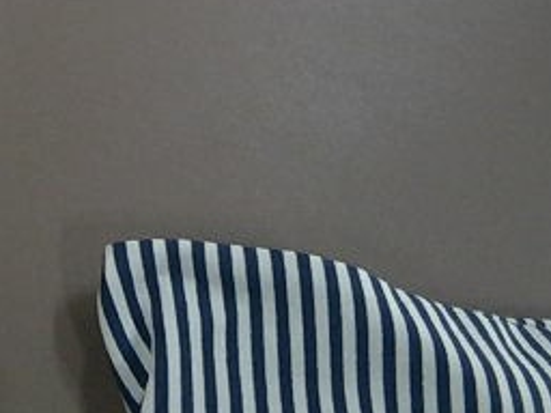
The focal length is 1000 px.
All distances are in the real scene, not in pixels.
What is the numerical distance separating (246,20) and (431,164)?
0.071 meters

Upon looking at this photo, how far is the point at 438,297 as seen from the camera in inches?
11.59

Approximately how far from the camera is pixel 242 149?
0.290 metres

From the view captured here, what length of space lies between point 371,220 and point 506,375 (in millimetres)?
55

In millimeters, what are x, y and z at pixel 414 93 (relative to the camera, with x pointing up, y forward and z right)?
(36, 321, 43)

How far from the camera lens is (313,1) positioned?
0.322 metres

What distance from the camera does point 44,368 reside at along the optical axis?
244 mm

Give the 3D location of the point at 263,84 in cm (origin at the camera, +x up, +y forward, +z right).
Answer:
(3.7, 30.2, -0.3)

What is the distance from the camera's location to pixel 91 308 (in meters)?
0.254

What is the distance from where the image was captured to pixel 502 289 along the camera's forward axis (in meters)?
0.303

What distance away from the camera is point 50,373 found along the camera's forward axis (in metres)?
0.244

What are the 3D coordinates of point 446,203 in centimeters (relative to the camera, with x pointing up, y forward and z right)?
(0.1, 30.8, 5.0)

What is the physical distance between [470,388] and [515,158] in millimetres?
84

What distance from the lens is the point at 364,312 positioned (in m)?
0.268

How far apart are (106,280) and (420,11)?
148 mm

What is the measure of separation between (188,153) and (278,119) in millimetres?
32

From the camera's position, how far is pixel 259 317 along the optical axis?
0.263 meters

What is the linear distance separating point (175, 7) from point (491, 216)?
0.114 m
